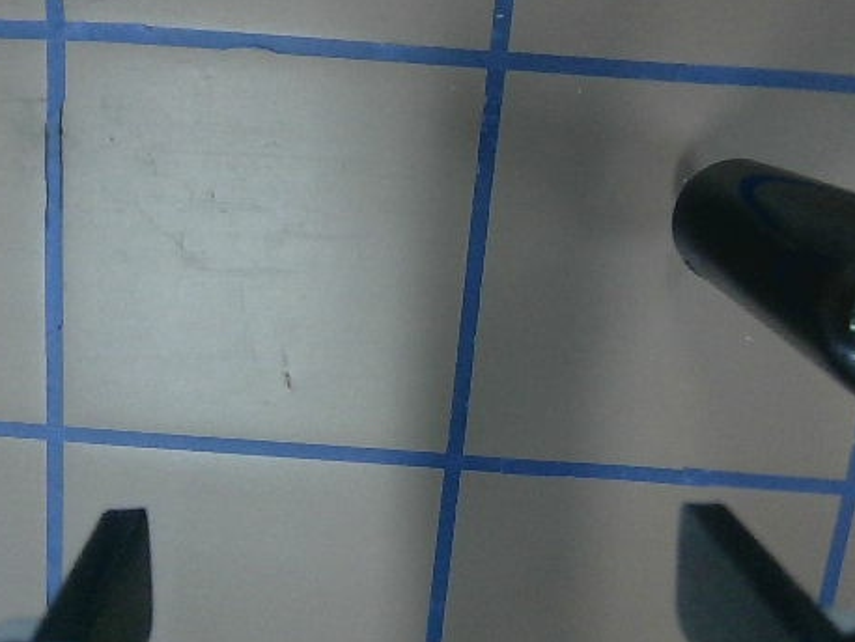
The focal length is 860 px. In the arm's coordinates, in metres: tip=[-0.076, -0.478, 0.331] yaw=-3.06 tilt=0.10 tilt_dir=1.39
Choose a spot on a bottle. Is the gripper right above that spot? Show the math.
Bottle: pixel (831, 264)
Going straight down, the gripper lands at: (378, 200)
Error right in the picture ≈ 0.162 m
Error up in the picture ≈ 0.008 m, ignoring height (the point only appears below the landing spot because of the viewpoint)
Picture right, in the arm's axes = (cos(yaw), sin(yaw)) = (cos(-3.06), sin(-3.06)) = (-0.997, -0.082)
Picture up, in the arm's axes = (-sin(yaw), cos(yaw)) = (0.082, -0.997)
Move = error right × picture right + error up × picture up = 0.162 × (-0.997, -0.082) + 0.008 × (0.082, -0.997) = (-0.161, -0.021) m
New position = tip + move = (-0.076, -0.478) + (-0.161, -0.021) = (-0.237, -0.499) m
Length of the move = √((-0.161)² + (-0.021)²) = 0.162 m
Lined up (within 0.02 m)? 0.162 ≥ 0.02, so no
